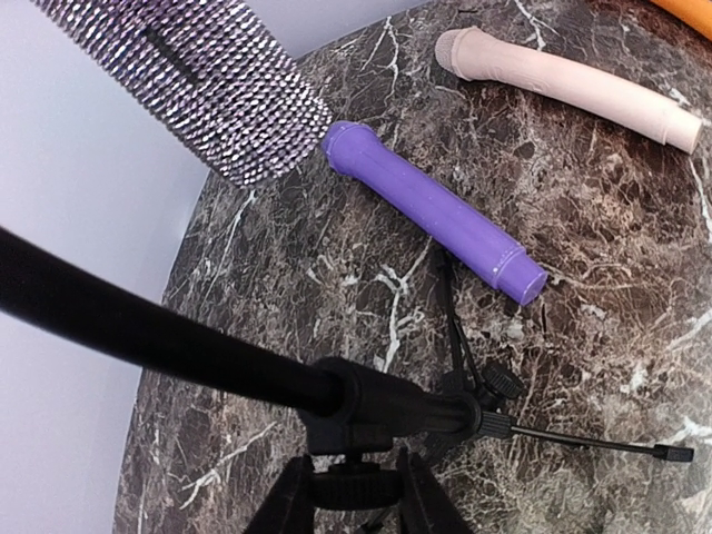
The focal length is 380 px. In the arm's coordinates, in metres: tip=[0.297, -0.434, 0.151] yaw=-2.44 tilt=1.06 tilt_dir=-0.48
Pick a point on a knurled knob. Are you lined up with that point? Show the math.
Knurled knob: at (356, 487)
Where the gripper would land if lowered vertically: (488, 458)
Offset right in the image ≈ 0.010 m (measured in the arm's xy plane; from this camera angle, the point appears left of the landing spot)
Offset up in the image ≈ -0.004 m
Image right, in the arm's axes = (cos(yaw), sin(yaw)) = (cos(-2.44), sin(-2.44)) = (-0.764, -0.645)
Image up, in the arm's axes = (-sin(yaw), cos(yaw)) = (0.645, -0.764)
Move = offset right × image right + offset up × image up = 0.010 × (-0.764, -0.645) + (-0.004) × (0.645, -0.764) = (-0.010, -0.003) m
New position = tip + move = (0.297, -0.434) + (-0.010, -0.003) = (0.287, -0.437) m
Length of the move = √((-0.010)² + (-0.003)²) = 0.010 m
Lined up (within 0.02 m)? 0.010 < 0.02, so yes
